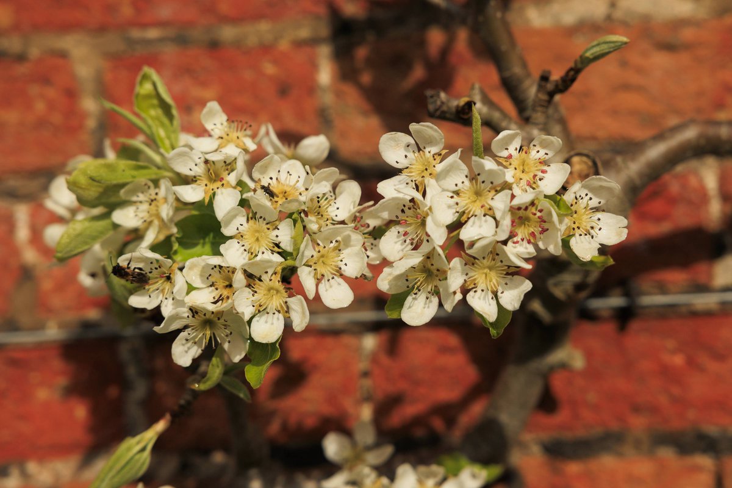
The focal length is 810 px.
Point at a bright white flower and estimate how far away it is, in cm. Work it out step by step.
Position in the image: (205, 333)
Endpoints: (153, 329), (248, 335)
Size in pixels = √((248 − 153)² + (335 − 329)²) = 95 px
True size ≈ 3.4 cm
Depth = focal length × true size / size in pixels = 810 × 3.4 / 95 = 29.0 cm
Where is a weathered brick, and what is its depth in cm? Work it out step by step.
Position in the image: (227, 85)
Endpoints: (105, 80), (315, 91)
Size in pixels = √((315 − 105)² + (91 − 80)²) = 210 px
True size ≈ 10.9 cm
Depth = focal length × true size / size in pixels = 810 × 10.9 / 210 = 42.0 cm
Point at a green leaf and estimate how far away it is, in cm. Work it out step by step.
Position in the image: (108, 180)
Endpoints: (69, 189), (166, 172)
Size in pixels = √((166 − 69)² + (189 − 172)²) = 98 px
True size ≈ 3.7 cm
Depth = focal length × true size / size in pixels = 810 × 3.7 / 98 = 30.6 cm
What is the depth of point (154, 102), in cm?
32.3
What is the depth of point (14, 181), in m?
0.43
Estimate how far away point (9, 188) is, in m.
0.43
